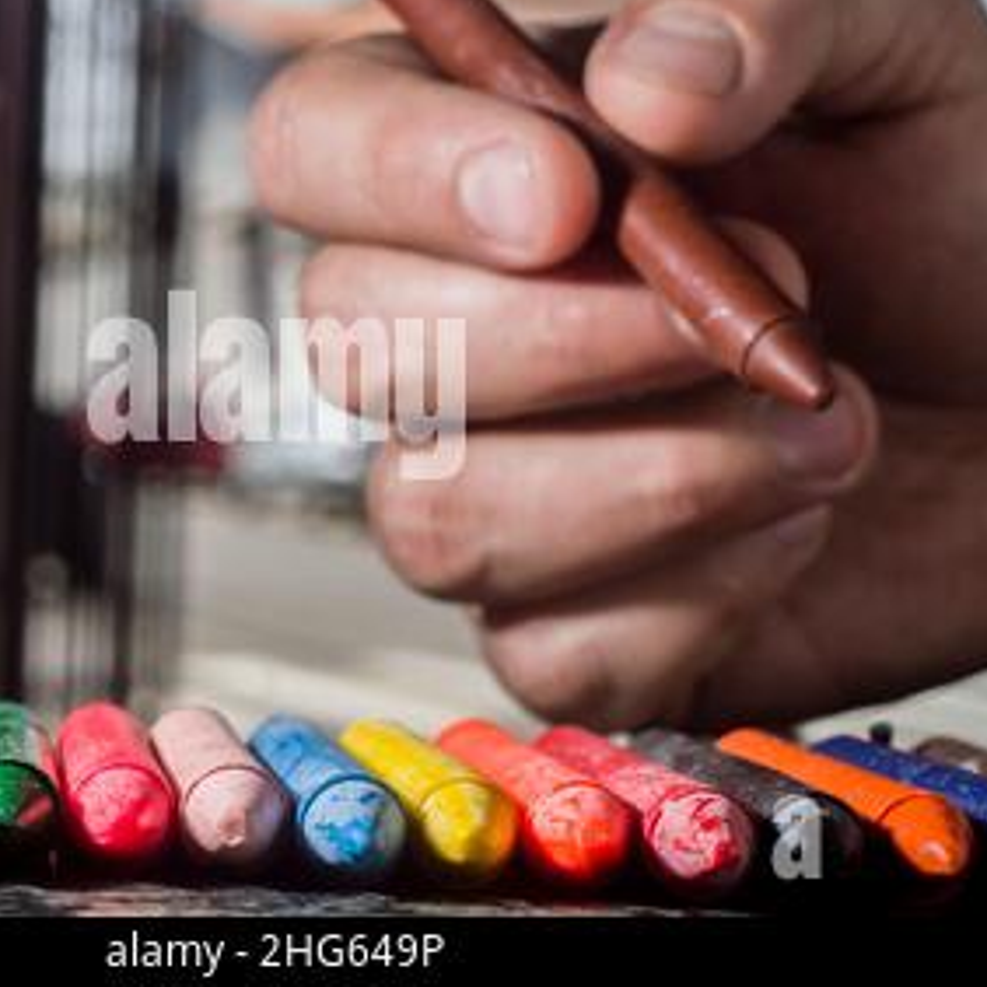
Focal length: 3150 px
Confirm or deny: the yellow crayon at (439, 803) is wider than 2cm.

no

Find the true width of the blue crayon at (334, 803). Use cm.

roughly 0.9cm

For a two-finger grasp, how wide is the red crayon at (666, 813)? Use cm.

roughly 0.9cm

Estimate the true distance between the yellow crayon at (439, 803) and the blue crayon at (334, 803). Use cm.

roughly 1.1cm

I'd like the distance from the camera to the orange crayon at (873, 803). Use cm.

roughly 33.2cm

